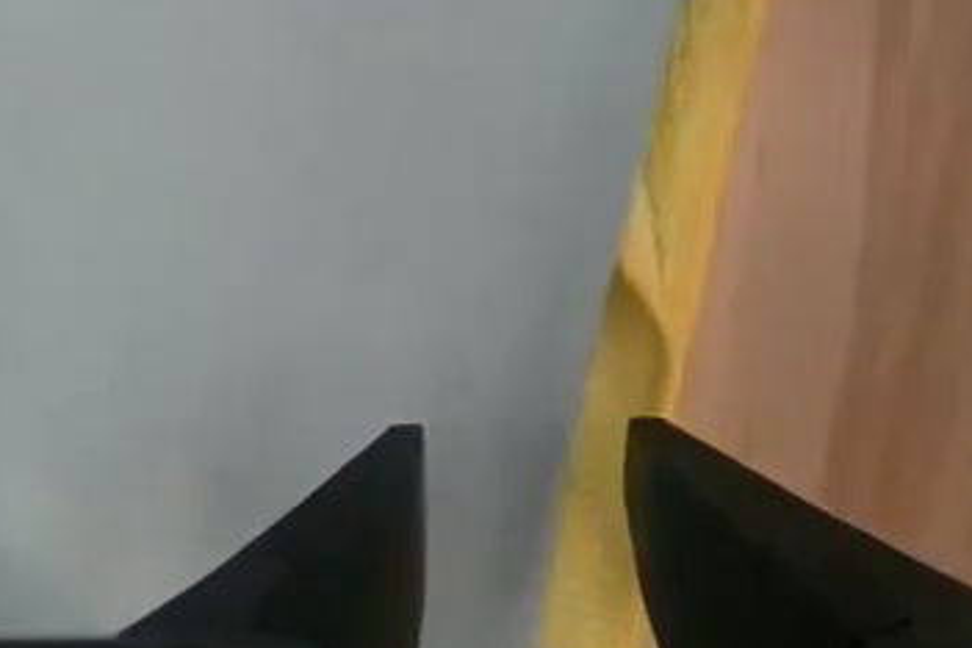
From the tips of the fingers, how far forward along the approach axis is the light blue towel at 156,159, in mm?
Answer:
Approx. 48 millimetres.
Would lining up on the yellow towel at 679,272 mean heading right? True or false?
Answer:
True.
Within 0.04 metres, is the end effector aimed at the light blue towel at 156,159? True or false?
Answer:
False.
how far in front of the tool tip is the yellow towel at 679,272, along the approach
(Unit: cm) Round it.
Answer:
Approx. 3 centimetres.
